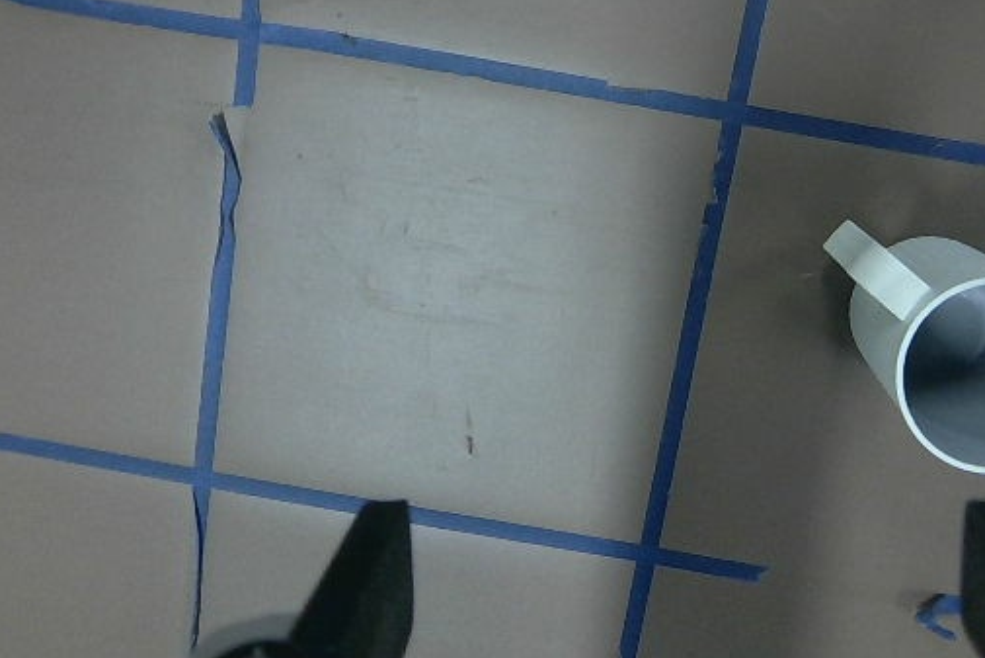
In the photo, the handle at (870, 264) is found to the right of the gripper.
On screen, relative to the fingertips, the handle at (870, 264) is higher.
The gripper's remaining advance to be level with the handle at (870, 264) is 0.218 metres.
